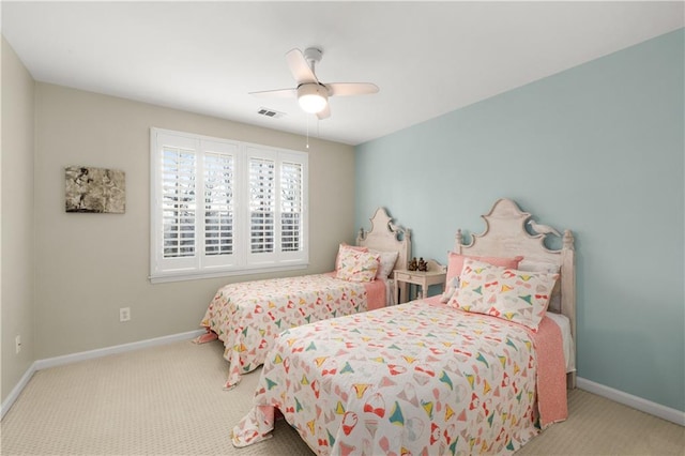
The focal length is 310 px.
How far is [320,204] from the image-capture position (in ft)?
14.9

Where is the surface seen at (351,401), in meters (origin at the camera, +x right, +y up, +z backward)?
(0.04, -0.76, -1.38)

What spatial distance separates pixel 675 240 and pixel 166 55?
374cm

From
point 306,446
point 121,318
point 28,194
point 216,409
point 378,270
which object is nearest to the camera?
point 306,446

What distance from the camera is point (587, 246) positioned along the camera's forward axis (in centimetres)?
245

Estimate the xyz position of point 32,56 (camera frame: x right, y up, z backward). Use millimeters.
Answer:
(-2312, 1282, -2348)

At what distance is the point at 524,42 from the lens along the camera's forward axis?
215 cm

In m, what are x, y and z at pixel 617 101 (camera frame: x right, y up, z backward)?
(2.01, 0.93, -2.30)

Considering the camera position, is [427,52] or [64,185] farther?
[64,185]

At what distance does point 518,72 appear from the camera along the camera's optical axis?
257 cm

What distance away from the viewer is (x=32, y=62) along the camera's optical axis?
8.00 feet

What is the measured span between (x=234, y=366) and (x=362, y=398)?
5.34 ft

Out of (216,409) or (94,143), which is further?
(94,143)

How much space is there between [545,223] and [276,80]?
261 cm

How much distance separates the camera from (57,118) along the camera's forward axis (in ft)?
9.29

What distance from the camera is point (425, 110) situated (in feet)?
11.3

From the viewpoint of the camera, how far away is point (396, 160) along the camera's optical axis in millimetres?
4148

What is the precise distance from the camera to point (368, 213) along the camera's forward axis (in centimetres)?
465

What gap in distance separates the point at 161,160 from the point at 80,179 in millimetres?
705

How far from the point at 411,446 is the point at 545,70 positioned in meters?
2.85

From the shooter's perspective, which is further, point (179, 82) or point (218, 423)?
point (179, 82)

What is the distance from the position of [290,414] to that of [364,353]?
22.0 inches

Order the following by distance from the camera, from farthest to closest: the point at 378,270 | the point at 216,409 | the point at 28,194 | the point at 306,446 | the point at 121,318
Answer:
the point at 378,270 → the point at 121,318 → the point at 28,194 → the point at 216,409 → the point at 306,446
